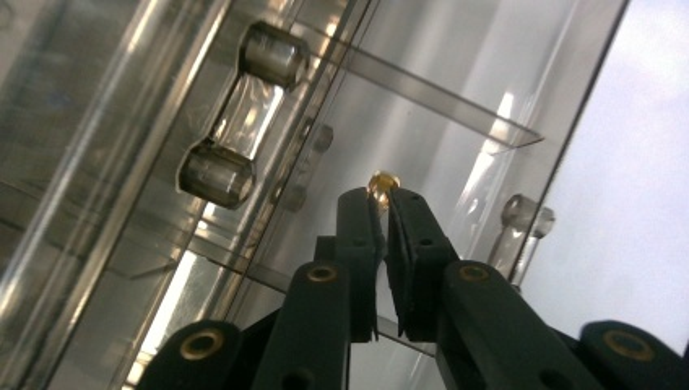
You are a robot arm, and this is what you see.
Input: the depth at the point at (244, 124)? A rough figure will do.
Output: 68 millimetres
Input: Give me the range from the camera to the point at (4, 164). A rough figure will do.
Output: 149 millimetres
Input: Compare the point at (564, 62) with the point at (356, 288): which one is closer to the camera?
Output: The point at (356, 288)
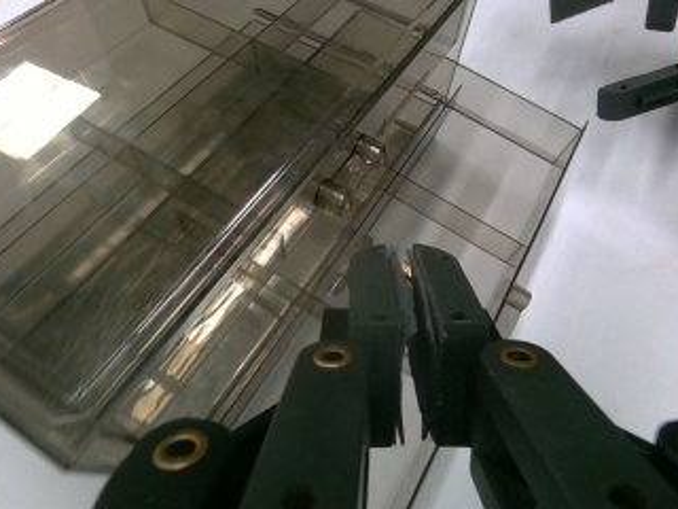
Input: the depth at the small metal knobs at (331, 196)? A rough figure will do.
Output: 158 millimetres
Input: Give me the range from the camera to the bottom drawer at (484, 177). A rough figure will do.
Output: 278 millimetres
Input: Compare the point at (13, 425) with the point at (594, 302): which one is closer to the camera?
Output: The point at (13, 425)
